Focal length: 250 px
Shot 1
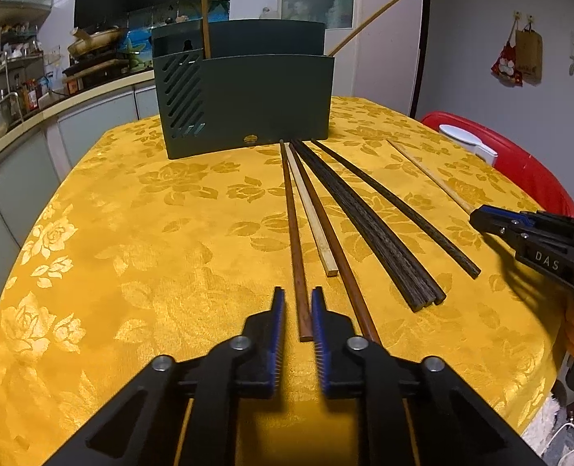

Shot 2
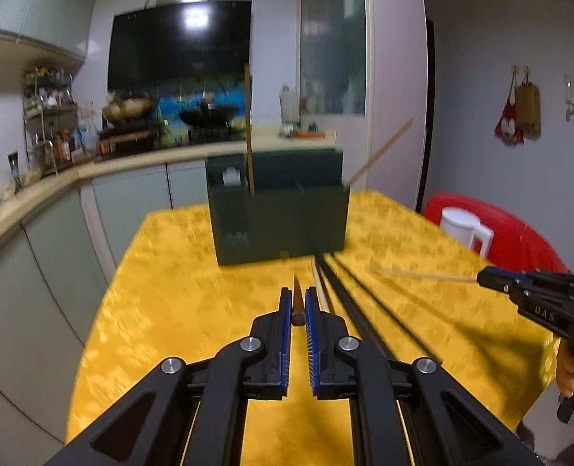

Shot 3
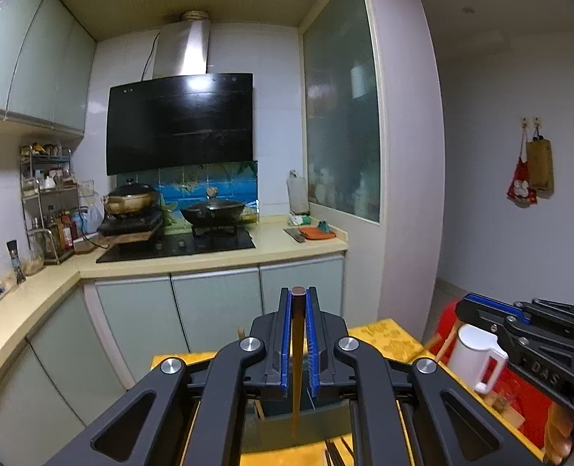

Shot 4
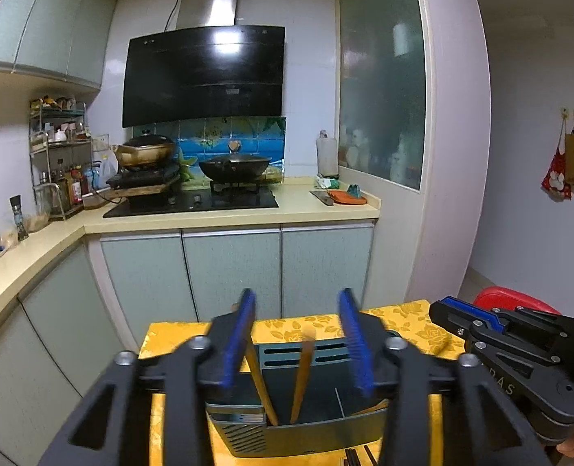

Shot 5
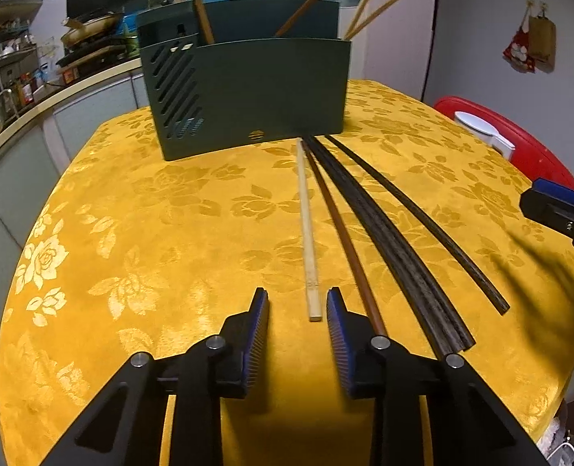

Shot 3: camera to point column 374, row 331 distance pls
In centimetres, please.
Roughly 61.4 cm from the viewpoint.

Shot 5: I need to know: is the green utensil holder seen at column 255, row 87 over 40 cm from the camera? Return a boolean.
False

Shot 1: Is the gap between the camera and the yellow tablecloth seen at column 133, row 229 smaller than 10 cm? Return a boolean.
False

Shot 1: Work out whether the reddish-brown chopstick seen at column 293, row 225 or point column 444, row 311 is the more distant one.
I'd go with the reddish-brown chopstick seen at column 293, row 225.

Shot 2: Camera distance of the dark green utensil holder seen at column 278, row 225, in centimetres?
Roughly 36.7 cm from the viewpoint.

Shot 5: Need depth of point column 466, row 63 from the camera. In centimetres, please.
Its depth is about 123.8 cm.

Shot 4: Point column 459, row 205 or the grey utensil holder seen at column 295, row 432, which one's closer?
Should be the grey utensil holder seen at column 295, row 432.

